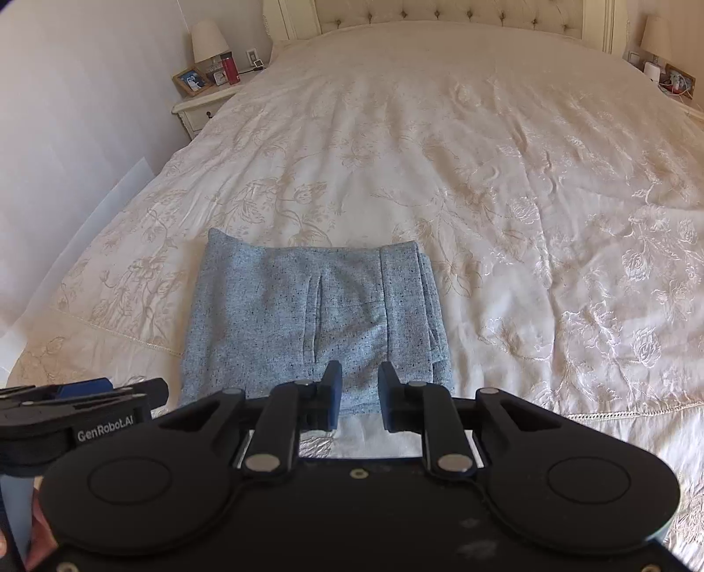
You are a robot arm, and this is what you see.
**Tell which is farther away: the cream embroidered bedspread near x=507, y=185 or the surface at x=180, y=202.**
the surface at x=180, y=202

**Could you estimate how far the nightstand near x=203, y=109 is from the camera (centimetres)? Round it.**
144 centimetres

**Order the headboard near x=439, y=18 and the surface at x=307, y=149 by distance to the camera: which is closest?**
the surface at x=307, y=149

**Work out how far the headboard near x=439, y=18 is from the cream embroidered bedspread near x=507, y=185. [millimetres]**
1327 millimetres

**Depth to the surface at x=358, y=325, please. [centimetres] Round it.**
36 centimetres

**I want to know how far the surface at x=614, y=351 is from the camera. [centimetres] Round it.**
29 centimetres

